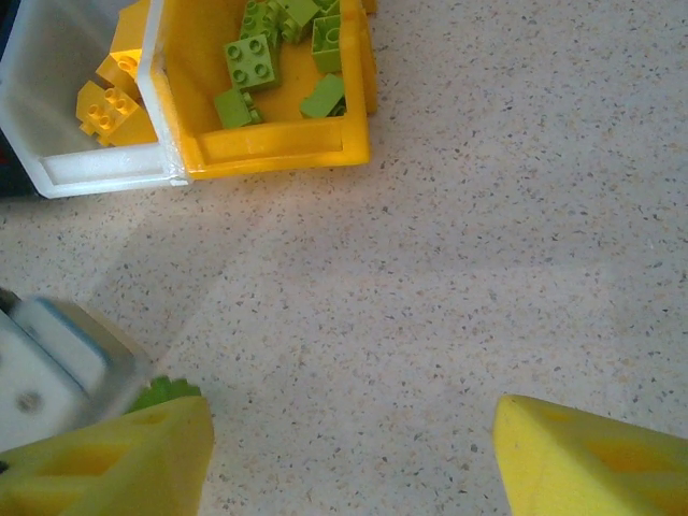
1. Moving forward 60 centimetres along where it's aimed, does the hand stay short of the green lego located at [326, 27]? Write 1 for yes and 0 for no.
0
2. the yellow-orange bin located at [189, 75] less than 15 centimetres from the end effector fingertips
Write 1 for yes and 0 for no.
0
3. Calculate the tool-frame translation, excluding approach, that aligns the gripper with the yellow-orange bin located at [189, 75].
left: 10.0 centimetres, then up: 6.1 centimetres
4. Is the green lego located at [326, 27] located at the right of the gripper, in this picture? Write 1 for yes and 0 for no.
0
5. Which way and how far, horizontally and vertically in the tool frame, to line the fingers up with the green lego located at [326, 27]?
left: 1.6 centimetres, then up: 9.0 centimetres
